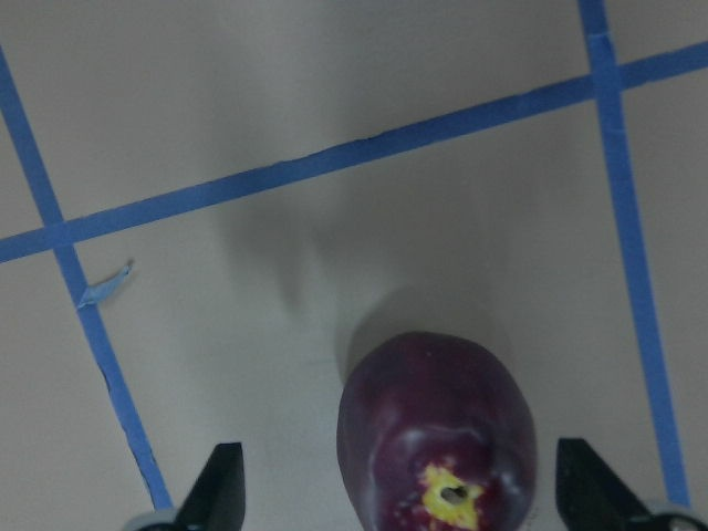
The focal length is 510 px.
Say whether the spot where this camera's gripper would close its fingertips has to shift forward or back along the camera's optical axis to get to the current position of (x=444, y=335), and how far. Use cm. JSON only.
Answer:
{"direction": "forward", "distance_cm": 5.0}

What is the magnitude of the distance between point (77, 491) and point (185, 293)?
0.11 meters

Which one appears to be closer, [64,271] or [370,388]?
[370,388]

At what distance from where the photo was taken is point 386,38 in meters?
0.20

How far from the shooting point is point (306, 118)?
8.12 inches

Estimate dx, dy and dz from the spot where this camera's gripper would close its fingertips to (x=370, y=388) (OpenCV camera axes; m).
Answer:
(-0.008, -0.013, 0.027)

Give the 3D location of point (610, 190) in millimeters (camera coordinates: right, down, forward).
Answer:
(103, -31, 208)

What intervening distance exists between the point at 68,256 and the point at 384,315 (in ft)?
0.45

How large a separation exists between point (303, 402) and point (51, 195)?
0.456 ft

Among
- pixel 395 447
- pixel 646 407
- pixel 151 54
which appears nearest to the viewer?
pixel 395 447

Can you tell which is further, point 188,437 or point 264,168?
point 188,437

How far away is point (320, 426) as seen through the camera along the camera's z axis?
233 millimetres

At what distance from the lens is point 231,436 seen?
0.24 metres

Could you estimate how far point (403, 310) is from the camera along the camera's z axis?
22.3cm

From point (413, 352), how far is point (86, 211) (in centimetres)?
14.7

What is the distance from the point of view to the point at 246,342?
0.23 metres

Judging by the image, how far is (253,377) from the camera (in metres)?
0.23

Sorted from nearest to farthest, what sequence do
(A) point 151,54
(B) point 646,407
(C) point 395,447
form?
(C) point 395,447, (A) point 151,54, (B) point 646,407

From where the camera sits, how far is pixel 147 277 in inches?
8.71

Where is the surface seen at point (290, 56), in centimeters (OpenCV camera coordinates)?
(-2.6, -8.2, 20.0)

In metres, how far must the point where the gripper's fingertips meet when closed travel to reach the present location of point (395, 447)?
0.01

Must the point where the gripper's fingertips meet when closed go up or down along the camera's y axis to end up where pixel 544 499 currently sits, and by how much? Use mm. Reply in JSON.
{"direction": "down", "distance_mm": 50}

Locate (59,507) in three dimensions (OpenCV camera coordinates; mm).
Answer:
(-141, 114, 242)

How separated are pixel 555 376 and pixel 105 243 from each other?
20.3 centimetres

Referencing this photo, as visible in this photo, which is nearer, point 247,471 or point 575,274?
point 575,274

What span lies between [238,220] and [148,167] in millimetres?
42

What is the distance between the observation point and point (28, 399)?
0.23 meters
